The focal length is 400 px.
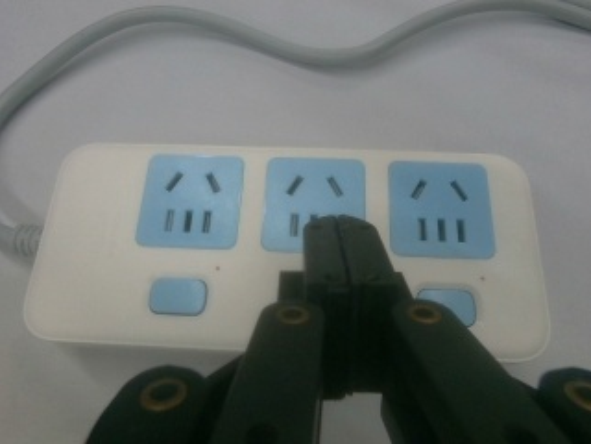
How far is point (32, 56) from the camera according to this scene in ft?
0.651

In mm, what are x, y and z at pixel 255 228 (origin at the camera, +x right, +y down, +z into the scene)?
(-13, 2, 134)

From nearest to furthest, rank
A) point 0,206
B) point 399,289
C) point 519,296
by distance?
1. point 399,289
2. point 519,296
3. point 0,206

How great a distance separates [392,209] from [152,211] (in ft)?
0.267

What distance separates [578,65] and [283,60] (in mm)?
141

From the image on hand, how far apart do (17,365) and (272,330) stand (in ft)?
0.441

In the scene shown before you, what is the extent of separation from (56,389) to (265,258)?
0.094m

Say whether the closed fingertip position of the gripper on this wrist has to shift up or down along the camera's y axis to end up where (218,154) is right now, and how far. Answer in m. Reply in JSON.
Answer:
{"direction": "up", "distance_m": 0.031}

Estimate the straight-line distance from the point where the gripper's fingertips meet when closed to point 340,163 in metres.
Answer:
0.040

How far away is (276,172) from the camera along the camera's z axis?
0.460 feet

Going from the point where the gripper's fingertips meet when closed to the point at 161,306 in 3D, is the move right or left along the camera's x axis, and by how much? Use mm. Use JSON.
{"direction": "left", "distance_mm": 52}

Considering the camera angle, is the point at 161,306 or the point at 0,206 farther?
the point at 0,206

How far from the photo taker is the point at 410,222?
0.133 meters

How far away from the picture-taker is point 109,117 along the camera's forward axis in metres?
0.186

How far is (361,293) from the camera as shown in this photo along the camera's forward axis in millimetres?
79

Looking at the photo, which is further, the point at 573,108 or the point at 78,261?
the point at 573,108

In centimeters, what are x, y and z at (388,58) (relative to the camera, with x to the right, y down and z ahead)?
(4.5, -7.9, 19.3)

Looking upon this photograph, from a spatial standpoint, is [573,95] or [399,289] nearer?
[399,289]

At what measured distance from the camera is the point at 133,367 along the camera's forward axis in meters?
0.149

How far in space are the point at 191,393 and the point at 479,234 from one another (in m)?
0.108

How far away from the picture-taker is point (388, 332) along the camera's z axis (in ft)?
0.240

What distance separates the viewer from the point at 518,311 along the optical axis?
0.123 meters

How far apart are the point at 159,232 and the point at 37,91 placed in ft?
0.382

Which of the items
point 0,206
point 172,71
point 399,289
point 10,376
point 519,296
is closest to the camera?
point 399,289

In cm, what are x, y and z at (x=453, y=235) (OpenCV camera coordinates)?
(5.2, 0.5, 13.1)

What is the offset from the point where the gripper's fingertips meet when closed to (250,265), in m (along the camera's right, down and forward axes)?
(-0.025, 0.008, 0.018)

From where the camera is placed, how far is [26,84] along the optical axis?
18.7 centimetres
